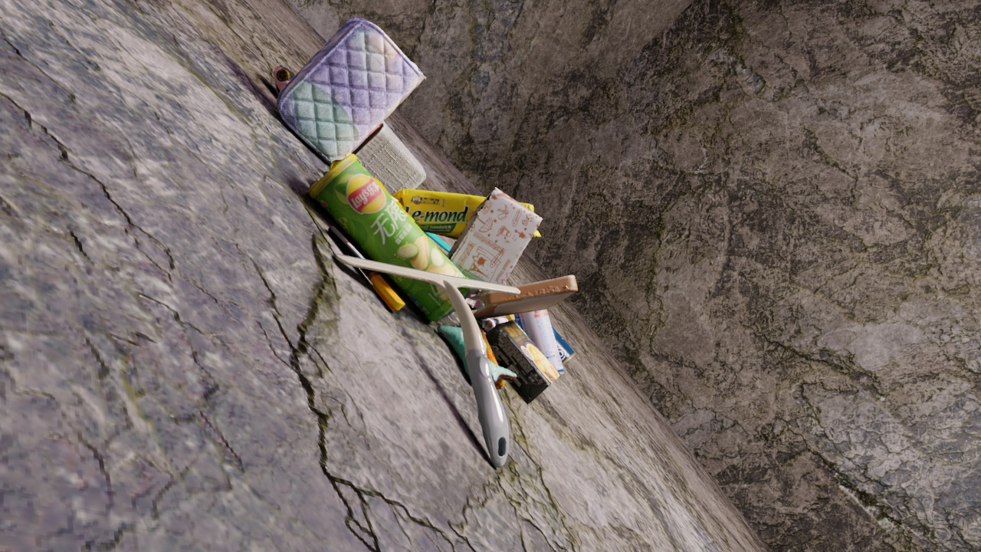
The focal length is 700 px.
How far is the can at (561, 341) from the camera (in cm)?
118.4
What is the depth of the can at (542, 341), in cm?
112.0
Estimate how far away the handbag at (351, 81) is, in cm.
102.3
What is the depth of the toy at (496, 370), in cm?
84.2
